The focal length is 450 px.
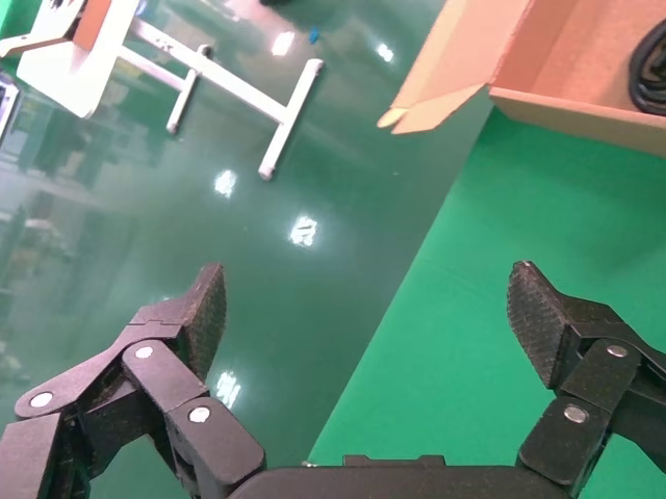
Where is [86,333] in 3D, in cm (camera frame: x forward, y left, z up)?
(218.2, 118.5, -40.5)

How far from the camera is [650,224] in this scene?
0.283m

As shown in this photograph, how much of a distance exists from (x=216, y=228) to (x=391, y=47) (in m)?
0.926

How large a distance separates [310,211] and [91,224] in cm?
153.1

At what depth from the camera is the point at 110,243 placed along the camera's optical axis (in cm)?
227.6

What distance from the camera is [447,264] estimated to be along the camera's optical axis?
1.231 ft

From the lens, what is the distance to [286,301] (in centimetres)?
148.7

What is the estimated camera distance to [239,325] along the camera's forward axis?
5.239ft

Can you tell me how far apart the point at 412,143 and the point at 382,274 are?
0.394 m

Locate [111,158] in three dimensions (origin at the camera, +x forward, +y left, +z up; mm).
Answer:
(2494, 1211, 499)

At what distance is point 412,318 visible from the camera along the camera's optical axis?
0.389 meters

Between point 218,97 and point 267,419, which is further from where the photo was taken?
point 218,97

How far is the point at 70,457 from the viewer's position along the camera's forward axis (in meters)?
0.089

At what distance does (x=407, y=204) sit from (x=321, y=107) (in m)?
0.526

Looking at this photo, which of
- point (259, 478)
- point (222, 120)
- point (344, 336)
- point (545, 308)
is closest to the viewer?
point (259, 478)

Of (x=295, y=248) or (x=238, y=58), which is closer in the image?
(x=295, y=248)

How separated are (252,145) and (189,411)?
173.4 centimetres

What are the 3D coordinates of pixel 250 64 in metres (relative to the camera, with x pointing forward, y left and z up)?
(1.898, 0.344, 0.771)

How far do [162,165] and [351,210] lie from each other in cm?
119.6

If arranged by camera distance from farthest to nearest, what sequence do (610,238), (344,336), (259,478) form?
(344,336) → (610,238) → (259,478)

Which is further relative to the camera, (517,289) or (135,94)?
(135,94)

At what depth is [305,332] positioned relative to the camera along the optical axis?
1.406 m

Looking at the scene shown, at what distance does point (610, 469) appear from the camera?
27.1 centimetres
